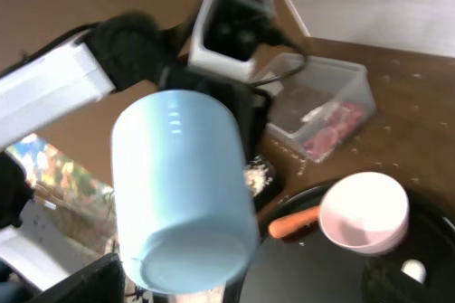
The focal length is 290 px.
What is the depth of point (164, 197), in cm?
13.2
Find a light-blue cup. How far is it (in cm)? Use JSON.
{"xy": [189, 231], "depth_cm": 12.9}
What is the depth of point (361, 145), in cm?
54.7
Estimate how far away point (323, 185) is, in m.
0.530
